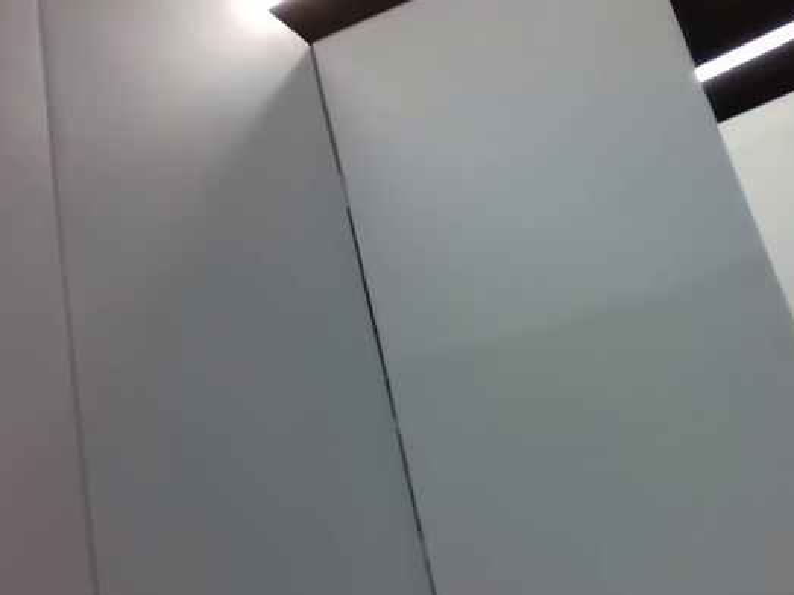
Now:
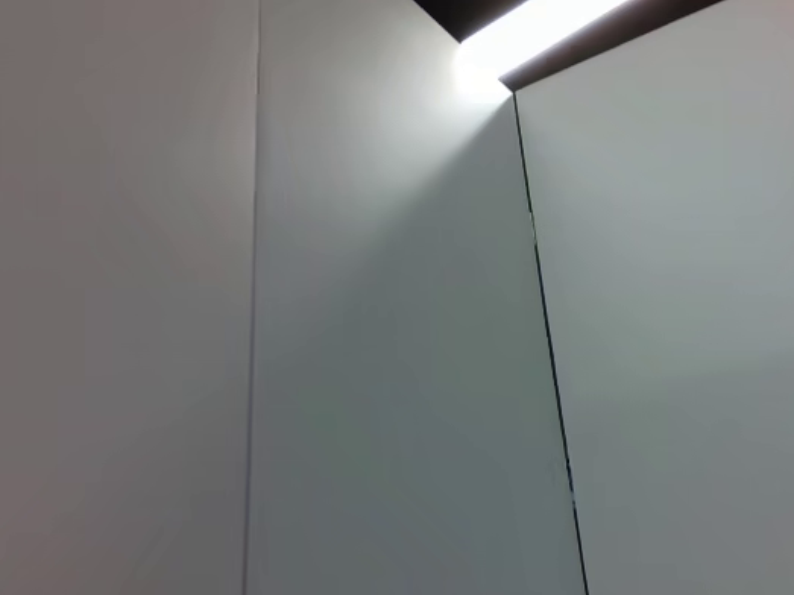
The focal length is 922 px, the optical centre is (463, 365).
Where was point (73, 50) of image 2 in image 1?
out of view
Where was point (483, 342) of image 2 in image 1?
[303, 311]
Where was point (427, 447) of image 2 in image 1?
[257, 426]
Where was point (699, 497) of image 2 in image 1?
[517, 445]
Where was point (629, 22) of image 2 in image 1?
out of view
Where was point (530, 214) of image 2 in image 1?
[340, 175]
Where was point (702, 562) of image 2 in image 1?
[523, 506]
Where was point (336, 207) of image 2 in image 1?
[140, 186]
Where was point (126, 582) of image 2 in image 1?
out of view
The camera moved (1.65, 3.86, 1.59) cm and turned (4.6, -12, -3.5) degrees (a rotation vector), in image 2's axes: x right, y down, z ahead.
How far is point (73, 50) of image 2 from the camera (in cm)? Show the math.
Match in image 1: out of view, so can't triangulate
Depth ≈ 56.4 cm
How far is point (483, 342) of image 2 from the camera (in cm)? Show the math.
Match in image 1: (303, 311)
Lens distortion: small
Without the rotation = (303, 311) rotated by (-4.6, 12, 3.5) degrees = (499, 382)
Disparity in y = 382 − 342 = 40 px
Pixels from centre = 382 − 365 = 17 px
Depth = (focal length × move down − pixels from centre × move ahead) / disparity = (922 × 3.86 − 17 × 1.59) / 40 = (3558.92 − 27.03) / 40 = 3531.89 / 40 = 88.3 cm
